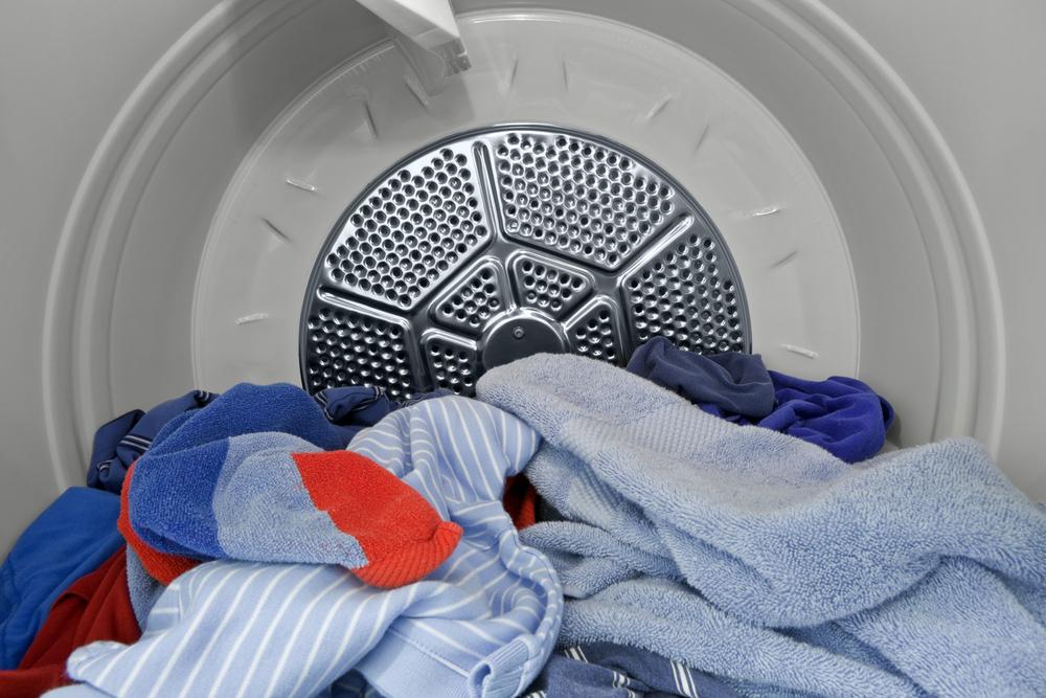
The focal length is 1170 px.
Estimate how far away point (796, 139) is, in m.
0.95
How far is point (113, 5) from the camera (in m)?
0.81
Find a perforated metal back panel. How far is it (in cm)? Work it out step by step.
Location: (514, 265)
Opposite edges: (307, 293), (721, 240)
Span in pixels = sqrt((721 - 307)**2 + (293 - 240)**2) = 417 px
True span ~ 35.0 cm
Distance = focal length * true span / span in pixels = 1170 * 35.0 / 417 = 98.2 cm
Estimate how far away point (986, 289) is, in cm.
82.6
